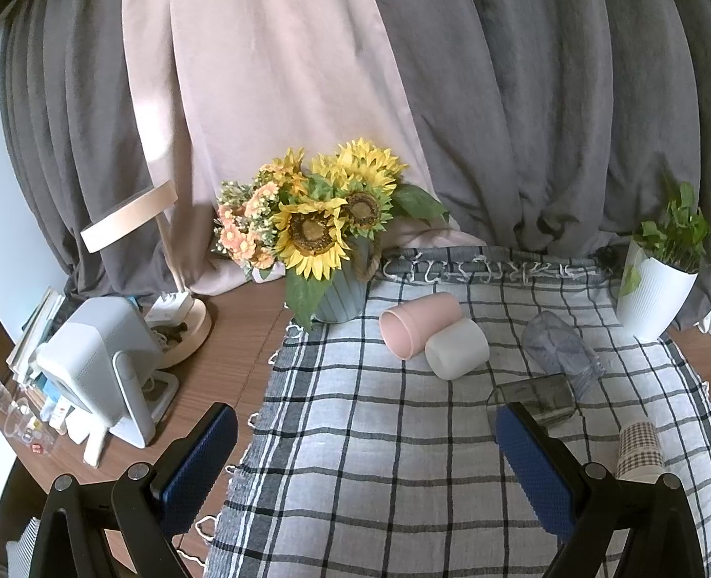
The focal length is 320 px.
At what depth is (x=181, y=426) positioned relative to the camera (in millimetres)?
383

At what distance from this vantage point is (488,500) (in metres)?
0.251

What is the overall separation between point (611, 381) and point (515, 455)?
1.342ft

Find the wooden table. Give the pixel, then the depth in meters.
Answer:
(232, 357), 0.493 meters

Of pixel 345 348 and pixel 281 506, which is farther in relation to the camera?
pixel 345 348

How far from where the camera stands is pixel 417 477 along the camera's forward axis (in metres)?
0.290

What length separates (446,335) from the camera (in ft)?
1.242

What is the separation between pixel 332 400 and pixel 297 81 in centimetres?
48.8

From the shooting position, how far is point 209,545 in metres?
0.236

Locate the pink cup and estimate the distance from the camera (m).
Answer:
[419, 324], 0.400 m

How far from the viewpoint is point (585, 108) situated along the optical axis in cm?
31.8

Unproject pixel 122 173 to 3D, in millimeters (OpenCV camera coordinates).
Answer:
(-532, -276, 542)

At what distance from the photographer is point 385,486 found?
28.7cm

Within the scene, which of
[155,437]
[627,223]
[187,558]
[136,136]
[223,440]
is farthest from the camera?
[136,136]

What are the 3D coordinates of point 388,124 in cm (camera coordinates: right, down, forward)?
(5.0, -26.1, 44.9)

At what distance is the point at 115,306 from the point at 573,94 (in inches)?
28.92

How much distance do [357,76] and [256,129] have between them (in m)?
0.177

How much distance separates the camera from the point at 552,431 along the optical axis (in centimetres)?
29.8

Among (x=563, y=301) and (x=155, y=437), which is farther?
(x=563, y=301)
